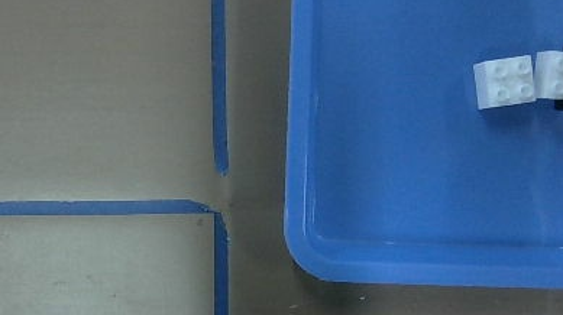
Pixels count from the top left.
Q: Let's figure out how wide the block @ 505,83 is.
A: Looks like 1.5 inches.
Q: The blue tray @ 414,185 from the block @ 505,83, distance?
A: Just about 3.6 inches.
